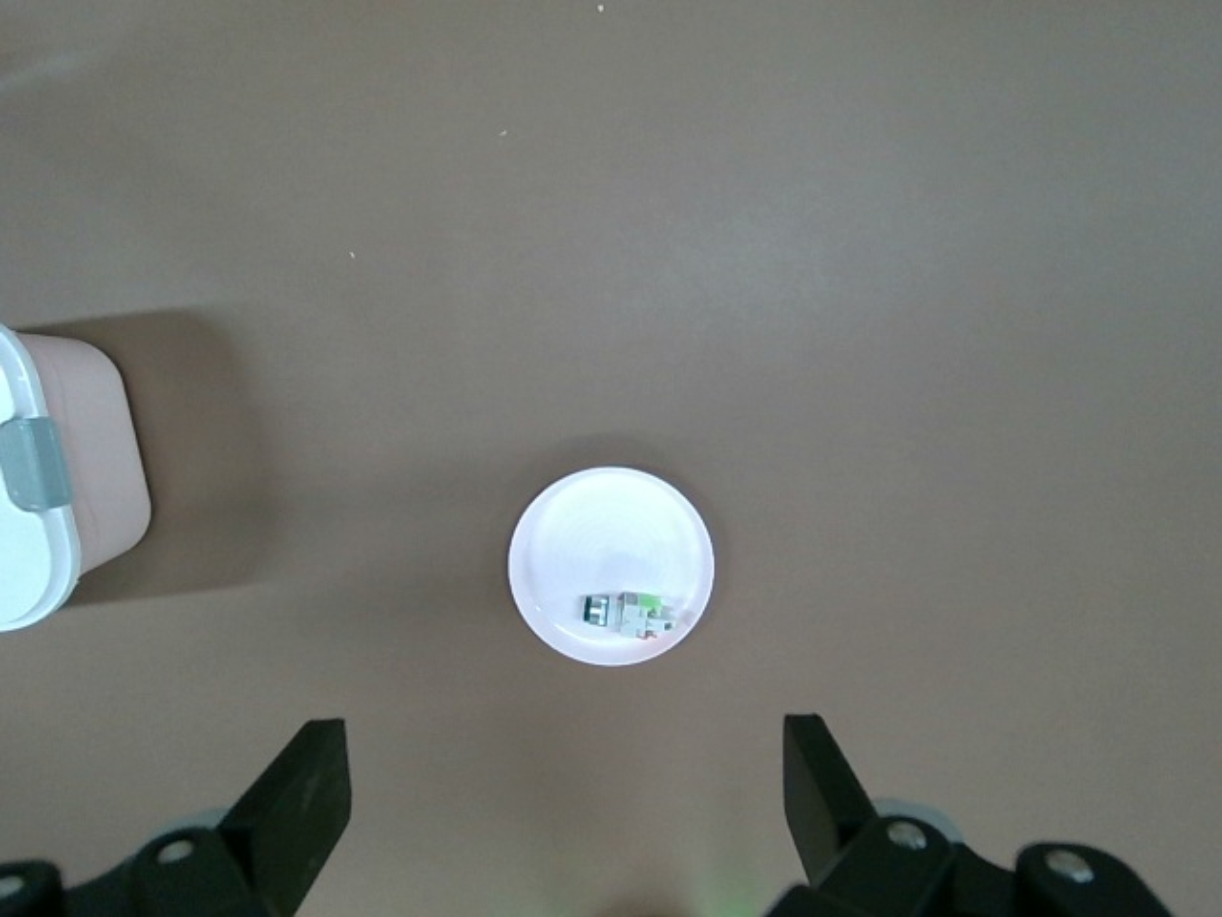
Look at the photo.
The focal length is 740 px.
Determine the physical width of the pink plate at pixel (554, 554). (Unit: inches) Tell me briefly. Approximately 7.3in.
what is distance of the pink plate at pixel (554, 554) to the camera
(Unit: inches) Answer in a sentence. The pink plate at pixel (554, 554) sits about 26.5in away.
